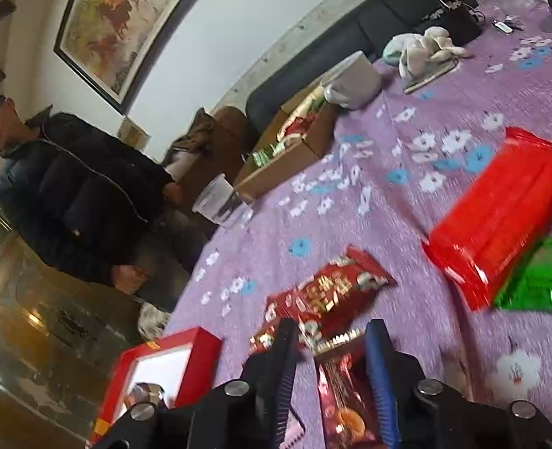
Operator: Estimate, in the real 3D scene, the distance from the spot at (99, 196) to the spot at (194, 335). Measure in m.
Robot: 0.683
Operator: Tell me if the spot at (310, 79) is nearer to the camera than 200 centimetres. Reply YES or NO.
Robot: YES
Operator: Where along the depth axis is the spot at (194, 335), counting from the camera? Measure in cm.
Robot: 32.1
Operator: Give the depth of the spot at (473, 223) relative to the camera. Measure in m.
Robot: 0.144
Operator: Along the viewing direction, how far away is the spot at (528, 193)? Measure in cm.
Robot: 12.5
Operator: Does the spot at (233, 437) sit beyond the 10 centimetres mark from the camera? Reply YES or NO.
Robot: NO
